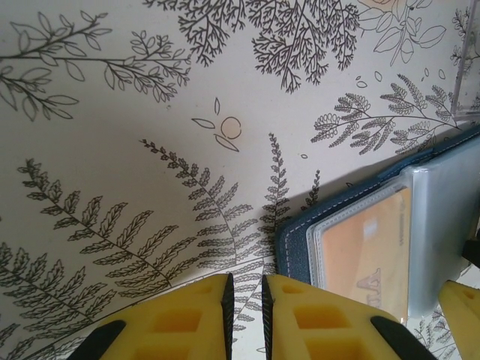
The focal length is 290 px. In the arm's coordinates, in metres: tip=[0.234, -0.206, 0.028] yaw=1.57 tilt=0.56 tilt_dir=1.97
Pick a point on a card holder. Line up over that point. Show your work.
Card holder: pixel (429, 176)
Where the gripper would land: (225, 265)
Gap right in the image ≈ 0.099 m
Gap up in the image ≈ 0.023 m
Image right, in the arm's axes = (cos(yaw), sin(yaw)) = (cos(1.57), sin(1.57)) = (0.001, 1.000)
Image up, in the arm's axes = (-sin(yaw), cos(yaw)) = (-1.000, 0.001)
Move = gap right * image right + gap up * image up = 0.099 * (0.001, 1.000) + 0.023 * (-1.000, 0.001) = (-0.023, 0.099) m
Goal = tip + move = (0.234, -0.206) + (-0.023, 0.099) = (0.211, -0.107) m
Length of the move = sqrt((-0.023)^2 + 0.099^2) = 0.102 m
Lined up to begin with (within 0.02 m)? 0.102 >= 0.02, so no
